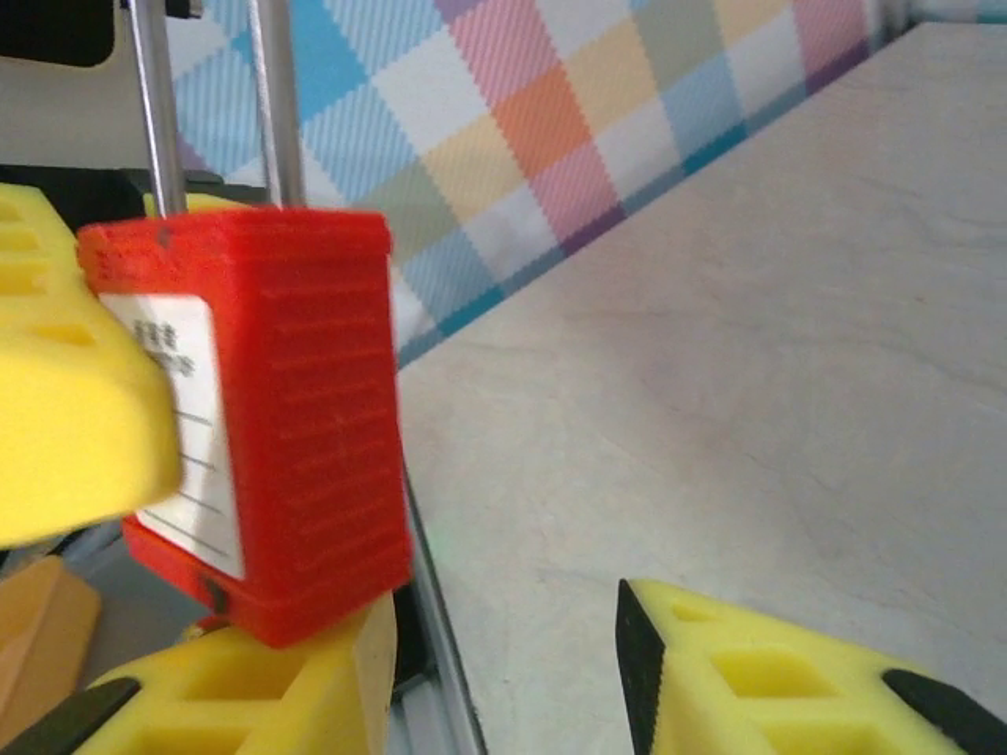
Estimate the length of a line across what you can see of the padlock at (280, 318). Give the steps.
True size ≈ 3.1 cm
Edge pixels: (127, 328), (390, 312)
Size in pixels = sqrt((390 - 127)^2 + (328 - 312)^2) = 263 px
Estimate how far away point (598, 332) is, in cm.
56.2
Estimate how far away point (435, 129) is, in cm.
62.5
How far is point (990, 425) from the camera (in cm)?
33.9
